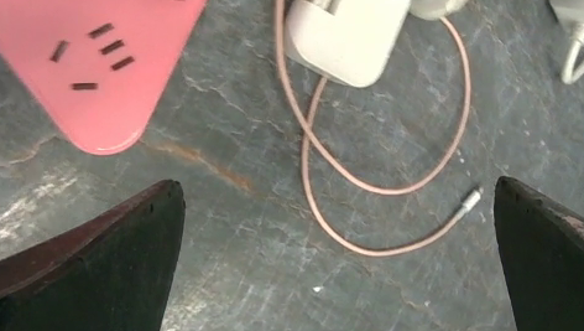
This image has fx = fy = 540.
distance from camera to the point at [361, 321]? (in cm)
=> 34.0 cm.
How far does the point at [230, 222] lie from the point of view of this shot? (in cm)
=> 26.6 cm.
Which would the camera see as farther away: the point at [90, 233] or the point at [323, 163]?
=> The point at [323, 163].
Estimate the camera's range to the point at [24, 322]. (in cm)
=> 8.0 cm.
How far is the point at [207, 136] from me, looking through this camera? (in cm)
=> 24.5 cm.
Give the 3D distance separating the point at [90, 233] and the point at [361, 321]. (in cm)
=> 26.1 cm.
